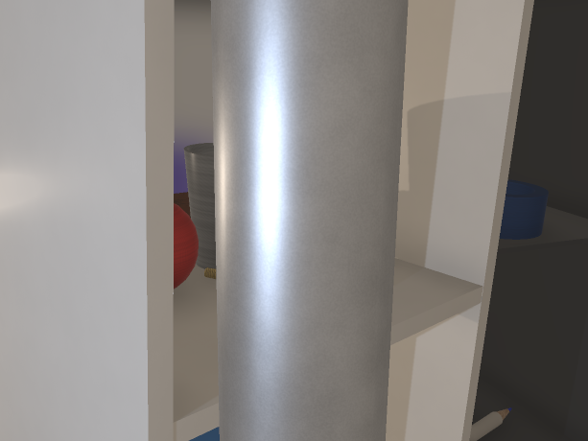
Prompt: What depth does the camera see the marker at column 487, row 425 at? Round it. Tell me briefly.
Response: Estimated at 89 cm.

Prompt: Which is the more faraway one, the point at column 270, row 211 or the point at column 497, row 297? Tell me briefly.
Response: The point at column 497, row 297 is farther.

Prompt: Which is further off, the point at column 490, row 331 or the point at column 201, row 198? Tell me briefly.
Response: The farther one is the point at column 490, row 331.

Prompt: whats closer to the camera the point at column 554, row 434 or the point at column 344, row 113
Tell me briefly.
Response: The point at column 344, row 113 is nearer.

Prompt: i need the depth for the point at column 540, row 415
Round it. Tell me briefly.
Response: It's about 95 cm away.

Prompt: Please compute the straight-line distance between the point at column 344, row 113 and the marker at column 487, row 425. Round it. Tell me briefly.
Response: It comes to 79 cm.

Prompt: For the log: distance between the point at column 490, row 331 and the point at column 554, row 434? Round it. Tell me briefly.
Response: It's about 17 cm.

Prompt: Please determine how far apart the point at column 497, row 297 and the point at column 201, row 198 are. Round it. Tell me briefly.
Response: It's about 63 cm.

